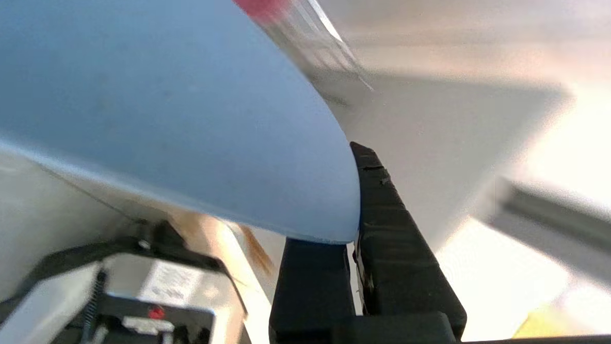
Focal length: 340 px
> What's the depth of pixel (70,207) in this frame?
The distance between the lens and pixel (70,207) is 83.3cm.
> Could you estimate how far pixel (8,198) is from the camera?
Looking through the camera, pixel (8,198) is about 77.9cm away.
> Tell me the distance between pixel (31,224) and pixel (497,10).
The distance of pixel (31,224) from pixel (497,10) is about 101.6cm.
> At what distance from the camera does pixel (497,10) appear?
Pixel (497,10) sits 33.5cm from the camera.
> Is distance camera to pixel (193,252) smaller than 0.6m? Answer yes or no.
No
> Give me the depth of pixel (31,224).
Pixel (31,224) has a depth from the camera of 81.2cm.
